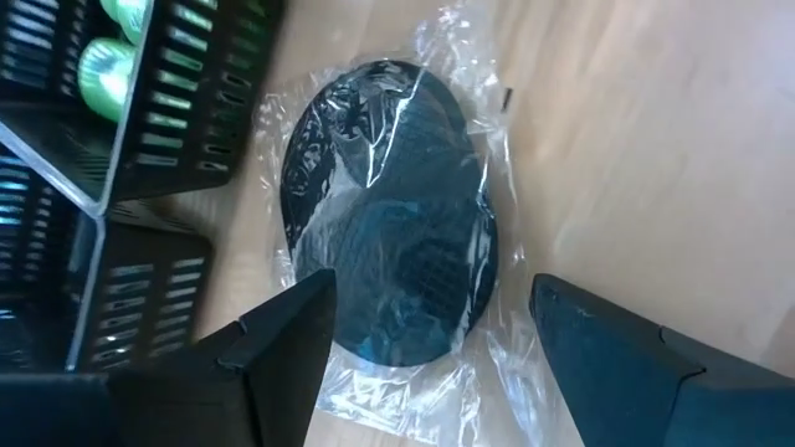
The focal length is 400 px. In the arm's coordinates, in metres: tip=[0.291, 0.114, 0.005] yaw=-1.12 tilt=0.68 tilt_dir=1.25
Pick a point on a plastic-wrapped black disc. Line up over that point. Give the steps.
Plastic-wrapped black disc: at (386, 236)
Going straight down, the gripper lands at: (437, 297)
Gap right in the image ≈ -0.012 m
Gap up in the image ≈ 0.016 m
Image right, in the arm's axes = (cos(yaw), sin(yaw)) = (cos(-1.12), sin(-1.12)) = (0.436, -0.900)
Image up, in the arm's axes = (-sin(yaw), cos(yaw)) = (0.900, 0.436)
Move = gap right × image right + gap up × image up = -0.012 × (0.436, -0.900) + 0.016 × (0.900, 0.436) = (0.009, 0.018) m
New position = tip + move = (0.291, 0.114) + (0.009, 0.018) = (0.300, 0.132) m
Length of the move = √(0.009² + 0.018²) = 0.02012 m
Lined up already (within 0.02 m)? 0.02012 ≥ 0.02, so no
